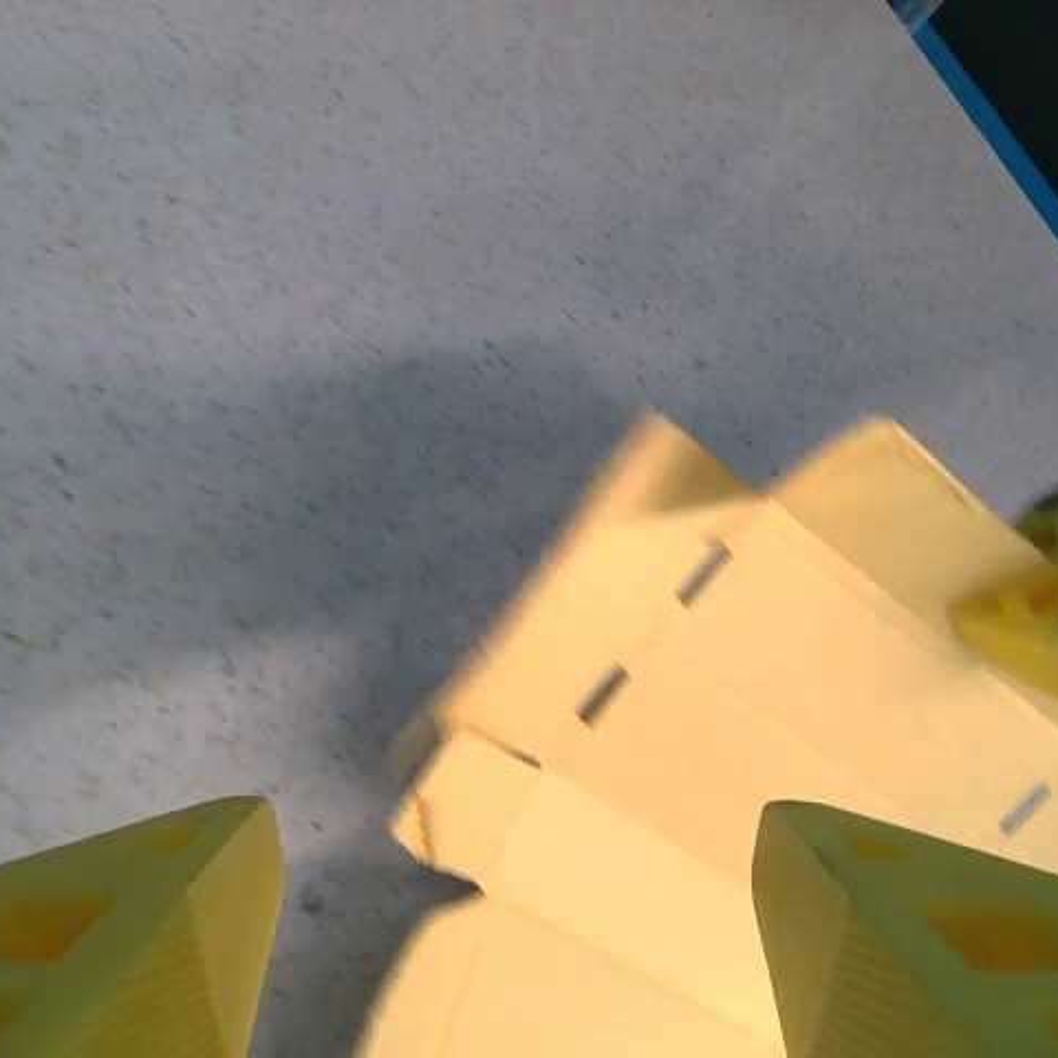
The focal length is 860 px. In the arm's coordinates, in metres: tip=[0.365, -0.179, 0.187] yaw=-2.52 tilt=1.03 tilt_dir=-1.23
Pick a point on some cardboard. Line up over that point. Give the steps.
Cardboard: at (721, 649)
Going straight down, the gripper lands at: (254, 932)
Gap right in the picture ~ 0.110 m
Gap up in the picture ~ 0.074 m
Picture right, in the arm's axes = (cos(yaw), sin(yaw)) = (cos(-2.52), sin(-2.52)) = (-0.813, -0.582)
Picture up, in the arm's axes = (-sin(yaw), cos(yaw)) = (0.582, -0.813)
Move = gap right * picture right + gap up * picture up = 0.110 * (-0.813, -0.582) + 0.074 * (0.582, -0.813) = (-0.046, -0.124) m
Goal = tip + move = (0.365, -0.179) + (-0.046, -0.124) = (0.319, -0.303) m
Length of the move = sqrt((-0.046)**2 + (-0.124)**2) = 0.132 m
Lined up before moving (within 0.02 m)? 0.132 >= 0.02, so no
